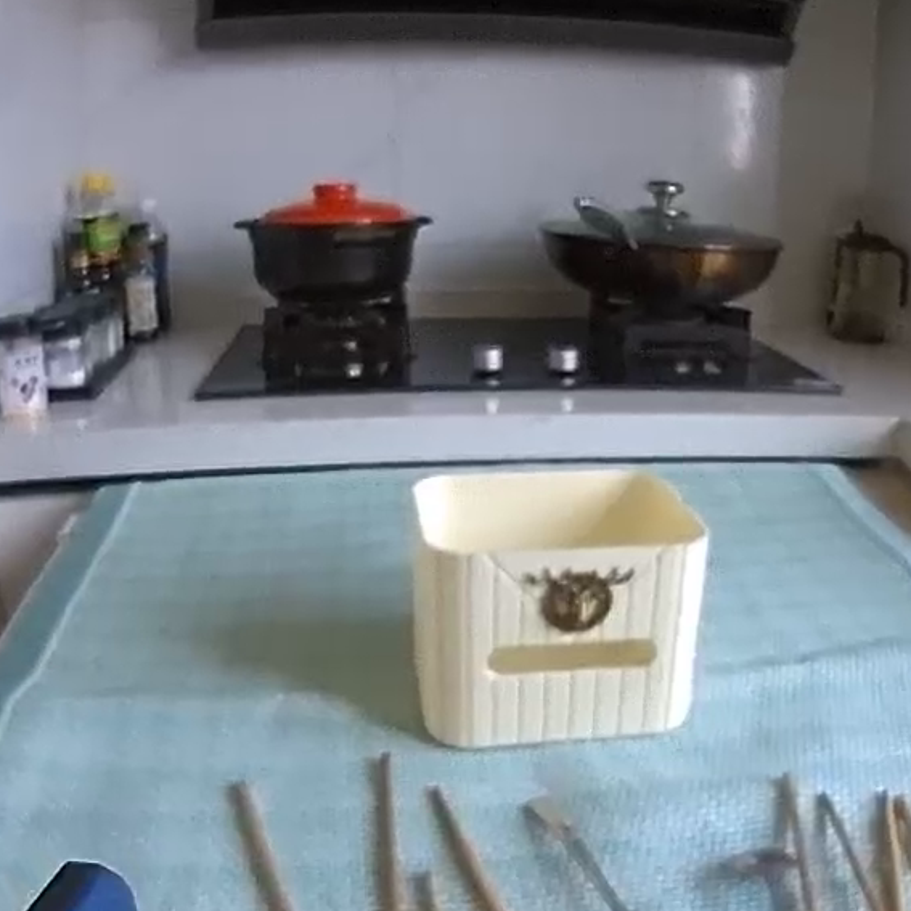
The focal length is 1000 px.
### the cream ribbed plastic utensil box, width
Measure in mm.
roughly 158 millimetres

